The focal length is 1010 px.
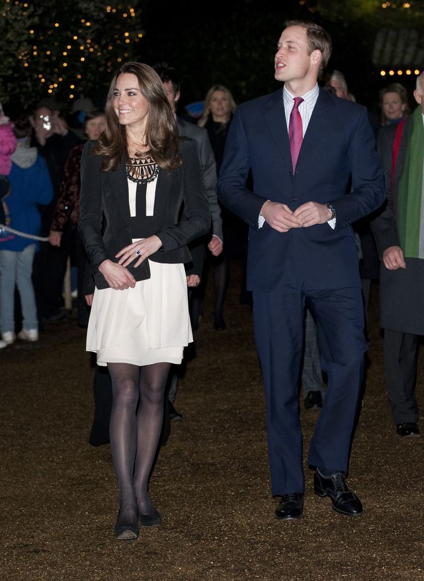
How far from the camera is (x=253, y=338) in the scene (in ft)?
32.3

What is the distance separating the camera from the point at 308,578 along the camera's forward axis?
13.9 ft

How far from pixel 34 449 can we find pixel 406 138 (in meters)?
3.01

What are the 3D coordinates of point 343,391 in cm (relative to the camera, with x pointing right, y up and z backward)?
(65, -50, -499)

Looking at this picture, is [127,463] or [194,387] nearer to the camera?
[127,463]

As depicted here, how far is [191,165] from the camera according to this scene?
498 cm

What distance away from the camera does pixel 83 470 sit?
5.88m

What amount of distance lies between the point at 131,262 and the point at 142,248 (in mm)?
95

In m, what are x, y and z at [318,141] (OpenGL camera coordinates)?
(0.51, 0.72, -4.86)

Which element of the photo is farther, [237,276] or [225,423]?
[237,276]

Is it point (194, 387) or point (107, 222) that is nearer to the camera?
point (107, 222)

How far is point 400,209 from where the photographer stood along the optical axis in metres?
6.14

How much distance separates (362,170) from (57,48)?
1190 centimetres

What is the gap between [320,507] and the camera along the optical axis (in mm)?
5116

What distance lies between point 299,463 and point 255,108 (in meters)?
1.77

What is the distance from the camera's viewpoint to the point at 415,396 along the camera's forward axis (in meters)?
7.57

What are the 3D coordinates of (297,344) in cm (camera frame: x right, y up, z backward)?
(42, -27, -500)

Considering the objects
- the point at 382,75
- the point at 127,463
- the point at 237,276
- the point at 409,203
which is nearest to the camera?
the point at 127,463

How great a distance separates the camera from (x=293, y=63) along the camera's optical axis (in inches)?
190

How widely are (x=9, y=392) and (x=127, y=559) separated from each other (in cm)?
369

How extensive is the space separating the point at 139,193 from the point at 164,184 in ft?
0.44

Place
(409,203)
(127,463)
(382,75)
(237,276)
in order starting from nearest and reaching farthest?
(127,463)
(409,203)
(237,276)
(382,75)

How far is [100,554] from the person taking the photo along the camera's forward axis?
4.55 m
